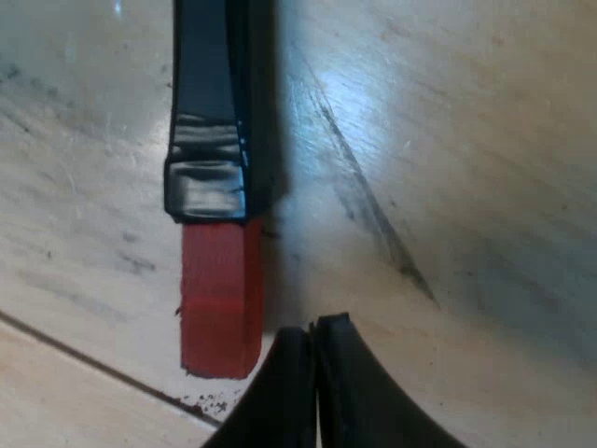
Find the distance between the handle at pixel <210, 94> and the camera. Use a full sentence.
Relative to the camera, the handle at pixel <210, 94> sits at a depth of 14.8 centimetres.

Please tell me the depth of the surface at <125, 138> as seen from the camera. Use a full sentence.
The photo places the surface at <125, 138> at a depth of 18.2 centimetres.

What's the depth of the surface at <443, 243> in this frame? Use a full sentence.
Measured from the camera, the surface at <443, 243> is 16.9 centimetres away.

Give me the range from the camera to the surface at <270, 162>. Use a full sentence.
From the viewpoint of this photo, the surface at <270, 162> is 17.2 centimetres away.

The surface at <521, 188> nearer to the lens than the surface at <120, 343>? Return a boolean.
True

What distance separates the surface at <229, 22> from the camera? Use a full sentence.
In camera coordinates, the surface at <229, 22> has a depth of 14.4 centimetres.

Straight-line distance, the surface at <229, 22> to the handle at pixel <210, 94>? Use a full sentence.
The 3D distance between the surface at <229, 22> and the handle at pixel <210, 94> comes to 1.8 centimetres.

Quick one: depth of the surface at <370, 104>? Use a full sentence.
The camera is separated from the surface at <370, 104> by 16.3 centimetres.

